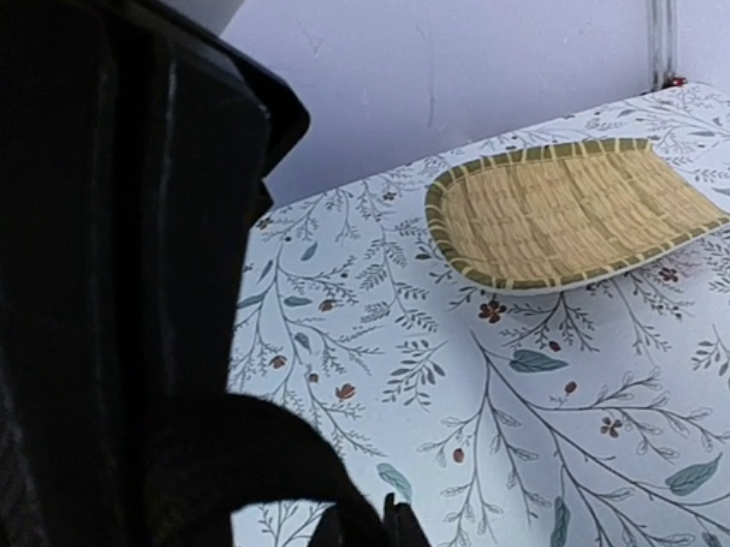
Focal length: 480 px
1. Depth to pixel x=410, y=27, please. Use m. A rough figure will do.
0.48 m
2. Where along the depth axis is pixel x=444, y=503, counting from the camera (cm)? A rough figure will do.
21 cm
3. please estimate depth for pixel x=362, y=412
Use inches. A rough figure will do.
10 in
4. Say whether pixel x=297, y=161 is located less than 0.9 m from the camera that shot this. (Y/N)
Y
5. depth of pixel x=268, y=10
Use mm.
431 mm
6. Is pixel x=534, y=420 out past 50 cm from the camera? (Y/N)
N
